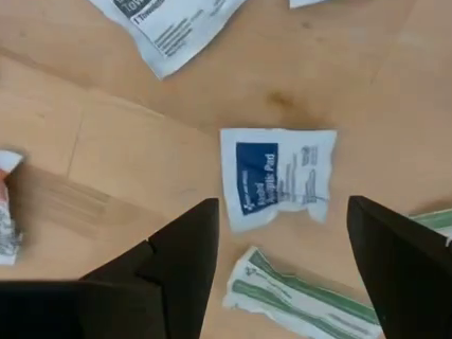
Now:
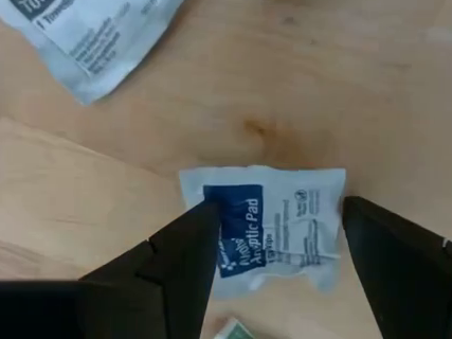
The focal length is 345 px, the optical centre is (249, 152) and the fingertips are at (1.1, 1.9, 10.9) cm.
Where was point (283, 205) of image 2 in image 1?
[292, 157]
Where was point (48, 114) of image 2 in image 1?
[128, 86]
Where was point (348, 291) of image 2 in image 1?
[336, 225]
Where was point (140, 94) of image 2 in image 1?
[198, 73]
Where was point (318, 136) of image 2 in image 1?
[320, 105]
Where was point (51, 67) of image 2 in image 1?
[140, 50]
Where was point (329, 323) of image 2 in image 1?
[322, 249]
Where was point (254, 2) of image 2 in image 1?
[283, 12]
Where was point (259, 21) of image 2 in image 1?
[286, 25]
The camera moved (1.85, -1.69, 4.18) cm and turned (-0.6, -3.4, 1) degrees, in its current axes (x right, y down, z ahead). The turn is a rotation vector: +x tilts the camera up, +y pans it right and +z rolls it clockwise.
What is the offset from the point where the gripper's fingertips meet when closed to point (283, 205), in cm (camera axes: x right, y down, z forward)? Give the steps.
Match in image 1: (292, 157)
Lens distortion: small
With the camera's turn undone = (292, 157) rotated by (0.6, 3.4, -1) degrees = (313, 152)
Disparity in y = 152 - 205 = -53 px
Pixels from centre = 152 - 152 = 0 px
Depth = (focal length * move down - pixels from centre * move ahead) / disparity = (345 * (-1.69) - 0 * 4.18) / (-53) = (-583.05 - 0) / (-53) = -583.05 / (-53) = 11.0 cm
Right of the camera = (x - centre x) * depth / focal length = (283 - 249) * 11.0 / 345 = 1.1 cm
Down from the camera = (y - centre y) * depth / focal length = (205 - 152) * 11.0 / 345 = 1.7 cm
Offset = (right, down, depth) - fingertips = (1.1, 1.7, 11.0) - (1.1, 1.9, 10.9) = (0.0, -0.2, 0.1) cm
Between the fingers? yes
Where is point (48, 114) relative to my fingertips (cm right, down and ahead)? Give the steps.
Match in image 1: (128, 86)
Lens distortion: small
With the camera's turn undone = (128, 86) rotated by (0.6, 3.4, -1) degrees = (149, 85)
Disparity in x = 149 - 48 = 101 px
Pixels from centre = 149 - 249 = -100 px
Depth = (focal length * move right - pixels from centre * move ahead) / disparity = (345 * 1.85 - (-100) * 4.18) / 101 = (638.25 - (-418)) / 101 = 1056.25 / 101 = 10.5 cm
Right of the camera = (x - centre x) * depth / focal length = (48 - 249) * 10.5 / 345 = -6.1 cm
Down from the camera = (y - centre y) * depth / focal length = (114 - 152) * 10.5 / 345 = -1.2 cm
Offset = (right, down, depth) - fingertips = (-6.1, -1.2, 10.5) - (1.1, 1.9, 10.9) = (-7.2, -3.1, -0.4) cm
Between the fingers? no
